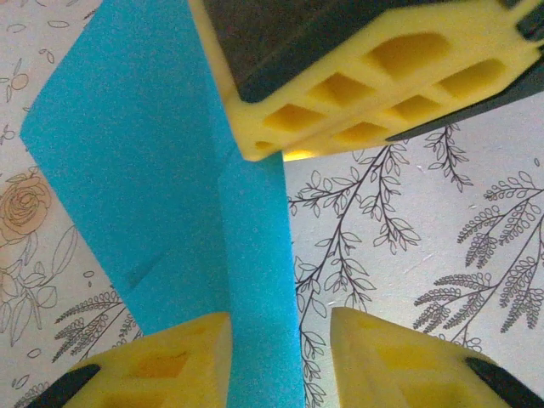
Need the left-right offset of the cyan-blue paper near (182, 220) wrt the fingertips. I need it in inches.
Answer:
1.4 left
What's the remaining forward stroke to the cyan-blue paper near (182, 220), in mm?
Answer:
37
